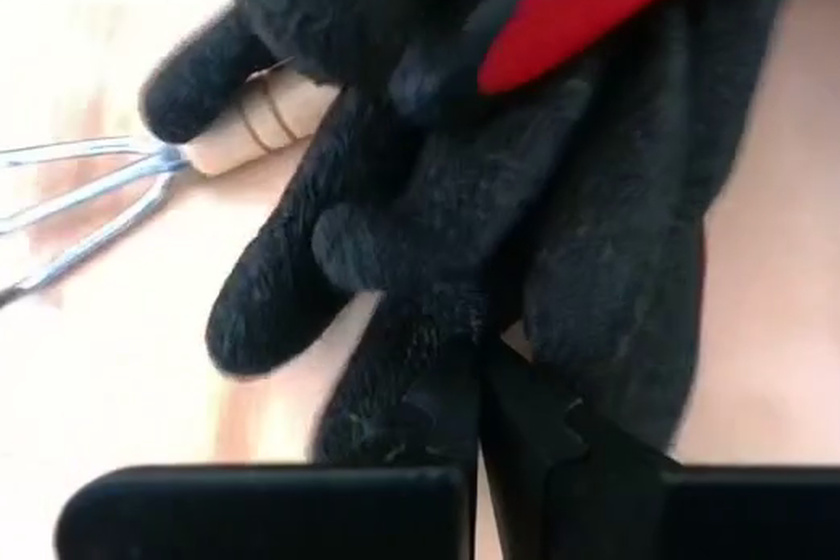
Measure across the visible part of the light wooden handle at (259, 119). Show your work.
Actual size ≈ 1.5 cm
Edges: (245, 87), (274, 150)
Apparent size = sqrt((274 - 245)^2 + (150 - 87)^2) = 69 px
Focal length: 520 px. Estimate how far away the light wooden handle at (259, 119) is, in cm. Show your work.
Depth = focal length * actual size / apparent size = 520 * 1.5 / 69 = 11.3 cm
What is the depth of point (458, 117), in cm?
8.8
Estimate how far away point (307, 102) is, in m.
0.119
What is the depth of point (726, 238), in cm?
11.6
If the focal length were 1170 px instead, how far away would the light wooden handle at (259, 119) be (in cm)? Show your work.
Depth = focal length * actual size / apparent size = 1170 * 1.5 / 69 = 25.4 cm
